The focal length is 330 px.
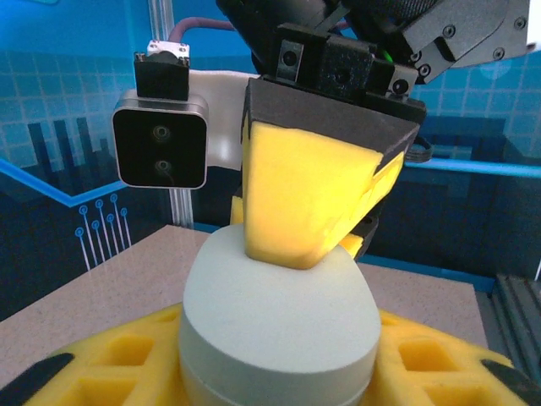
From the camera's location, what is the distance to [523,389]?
0.054m

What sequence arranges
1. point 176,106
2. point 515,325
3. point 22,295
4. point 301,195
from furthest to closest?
point 22,295, point 515,325, point 176,106, point 301,195

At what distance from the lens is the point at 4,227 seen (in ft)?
1.672

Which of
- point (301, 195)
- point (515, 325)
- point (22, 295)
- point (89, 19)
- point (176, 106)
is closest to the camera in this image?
point (301, 195)

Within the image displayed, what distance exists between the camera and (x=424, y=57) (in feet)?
0.579

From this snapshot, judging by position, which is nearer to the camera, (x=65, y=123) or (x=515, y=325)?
(x=515, y=325)

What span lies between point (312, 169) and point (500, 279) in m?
0.689

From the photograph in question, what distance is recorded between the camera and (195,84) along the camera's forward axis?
0.503 feet

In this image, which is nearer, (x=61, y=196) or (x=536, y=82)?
(x=536, y=82)

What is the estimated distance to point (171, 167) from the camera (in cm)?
15.8

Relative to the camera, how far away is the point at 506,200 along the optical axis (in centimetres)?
57.7

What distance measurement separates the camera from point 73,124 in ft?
1.942

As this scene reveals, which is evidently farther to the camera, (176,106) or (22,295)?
(22,295)

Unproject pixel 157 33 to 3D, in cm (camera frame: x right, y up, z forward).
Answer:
(-24.7, 37.1, 71.6)

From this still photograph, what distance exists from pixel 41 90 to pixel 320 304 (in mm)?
642

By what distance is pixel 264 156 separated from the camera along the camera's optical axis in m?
0.081

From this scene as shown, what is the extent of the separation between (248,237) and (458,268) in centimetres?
69.7

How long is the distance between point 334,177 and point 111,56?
0.711 m

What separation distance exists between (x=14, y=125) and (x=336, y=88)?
573 mm

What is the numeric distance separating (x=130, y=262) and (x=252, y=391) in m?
0.704

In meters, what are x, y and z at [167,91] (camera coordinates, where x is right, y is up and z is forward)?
(-0.045, 0.049, 0.145)

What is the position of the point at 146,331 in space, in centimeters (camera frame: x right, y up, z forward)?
(-2.7, -2.8, 7.0)

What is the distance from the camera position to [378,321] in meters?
0.063
